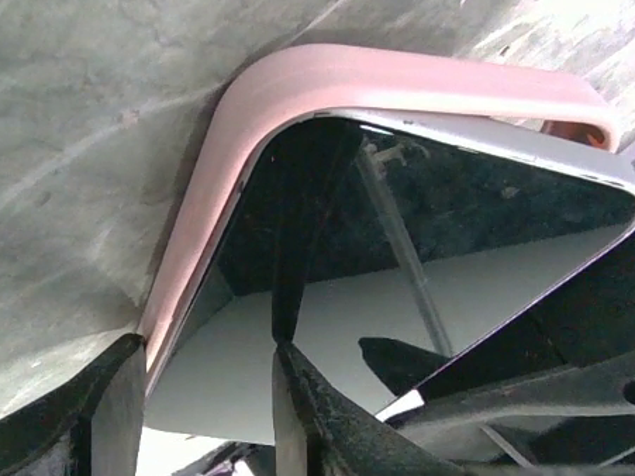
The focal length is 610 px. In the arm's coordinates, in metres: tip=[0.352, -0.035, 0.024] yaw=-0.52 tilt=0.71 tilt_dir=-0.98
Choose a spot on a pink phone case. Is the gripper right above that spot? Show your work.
Pink phone case: pixel (313, 79)
Going straight down, the gripper lands at: (210, 348)
Offset right in the picture ~ 0.026 m
Offset up in the picture ~ 0.074 m
Picture right, in the arm's axes = (cos(yaw), sin(yaw)) = (cos(-0.52), sin(-0.52)) = (0.868, -0.497)
Picture up, in the arm's axes = (-sin(yaw), cos(yaw)) = (0.497, 0.868)
Move = offset right * picture right + offset up * picture up = 0.026 * (0.868, -0.497) + 0.074 * (0.497, 0.868) = (0.059, 0.051) m
Target = tip + move = (0.352, -0.035) + (0.059, 0.051) = (0.411, 0.016) m
Length of the move = sqrt(0.059**2 + 0.051**2) = 0.078 m
Lined up (within 0.02 m)? 0.078 >= 0.02, so no
